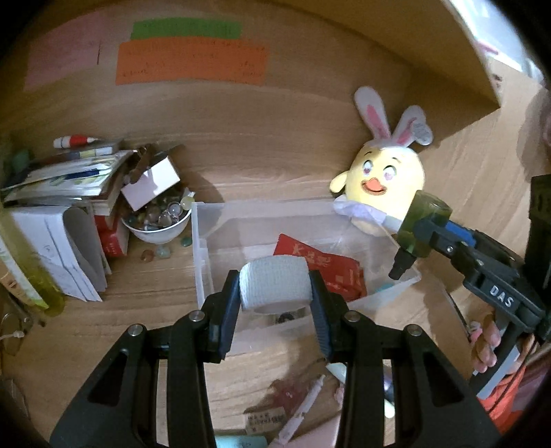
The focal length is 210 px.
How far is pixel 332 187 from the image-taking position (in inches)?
16.72

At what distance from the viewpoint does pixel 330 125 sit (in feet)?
1.131

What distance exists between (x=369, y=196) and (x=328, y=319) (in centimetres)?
30.5

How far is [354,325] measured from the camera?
70 mm

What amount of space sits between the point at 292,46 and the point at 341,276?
33.3 centimetres

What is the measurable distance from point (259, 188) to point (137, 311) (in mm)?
281

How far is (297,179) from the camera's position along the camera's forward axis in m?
0.400

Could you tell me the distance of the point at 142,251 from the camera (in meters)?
0.255

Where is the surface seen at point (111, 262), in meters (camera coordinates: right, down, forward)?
(-0.226, 0.054, 0.226)

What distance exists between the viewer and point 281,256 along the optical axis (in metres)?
0.109

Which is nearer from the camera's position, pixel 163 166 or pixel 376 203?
pixel 163 166

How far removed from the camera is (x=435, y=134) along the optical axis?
0.301m

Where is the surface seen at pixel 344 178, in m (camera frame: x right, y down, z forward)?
(0.142, -0.091, 0.412)

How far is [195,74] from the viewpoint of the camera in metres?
0.214

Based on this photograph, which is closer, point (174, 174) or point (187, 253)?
point (174, 174)

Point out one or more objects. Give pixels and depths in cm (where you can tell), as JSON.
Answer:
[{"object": "red packet", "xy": [324, 263], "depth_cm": 27.3}, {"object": "white bandage roll", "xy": [273, 287], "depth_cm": 9.9}, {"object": "clear plastic bin", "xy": [206, 241]}, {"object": "bottle", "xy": [410, 220], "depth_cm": 15.6}]

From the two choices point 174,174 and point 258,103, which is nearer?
point 174,174

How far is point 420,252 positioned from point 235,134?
28.6 centimetres
